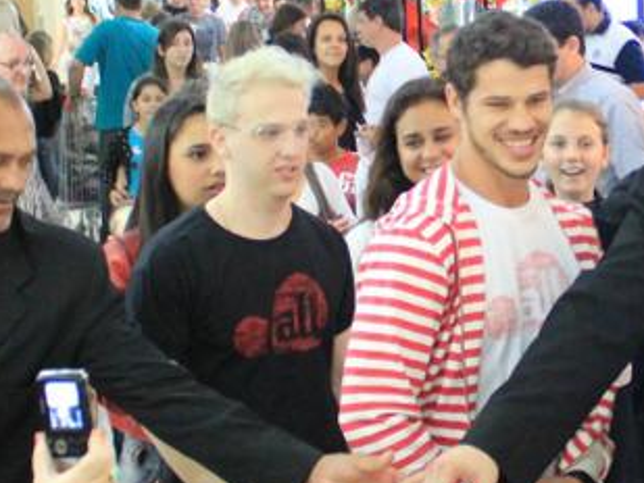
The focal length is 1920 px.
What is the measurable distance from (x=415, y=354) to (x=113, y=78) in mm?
10164

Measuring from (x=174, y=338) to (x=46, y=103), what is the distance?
8827 millimetres

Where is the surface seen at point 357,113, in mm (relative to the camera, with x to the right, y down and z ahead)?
(188, -671, 10121)

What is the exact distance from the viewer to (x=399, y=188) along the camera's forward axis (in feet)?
15.6

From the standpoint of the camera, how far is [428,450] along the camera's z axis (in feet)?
11.0

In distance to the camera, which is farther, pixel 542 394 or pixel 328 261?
pixel 328 261

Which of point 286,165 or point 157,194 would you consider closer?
point 286,165

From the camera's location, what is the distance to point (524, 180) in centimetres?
350

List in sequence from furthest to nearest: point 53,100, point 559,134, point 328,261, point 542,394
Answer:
point 53,100, point 559,134, point 328,261, point 542,394

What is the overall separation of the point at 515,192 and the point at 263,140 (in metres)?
0.50

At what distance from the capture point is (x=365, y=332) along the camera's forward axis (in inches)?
132

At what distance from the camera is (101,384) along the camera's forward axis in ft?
11.4

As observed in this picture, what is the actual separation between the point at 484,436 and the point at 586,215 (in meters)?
0.63

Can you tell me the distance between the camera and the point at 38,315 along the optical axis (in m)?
3.41

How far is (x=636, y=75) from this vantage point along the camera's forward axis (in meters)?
10.6

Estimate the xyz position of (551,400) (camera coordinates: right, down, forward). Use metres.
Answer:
(0.39, 0.27, 3.22)

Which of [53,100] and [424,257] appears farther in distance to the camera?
[53,100]

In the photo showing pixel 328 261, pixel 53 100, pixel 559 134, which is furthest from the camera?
pixel 53 100

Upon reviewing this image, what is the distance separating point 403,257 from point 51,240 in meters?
0.65

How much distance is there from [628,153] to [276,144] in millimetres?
3676

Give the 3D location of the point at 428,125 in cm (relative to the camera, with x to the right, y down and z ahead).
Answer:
(26, -28, 471)

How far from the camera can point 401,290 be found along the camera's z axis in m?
3.34

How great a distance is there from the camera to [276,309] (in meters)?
3.66
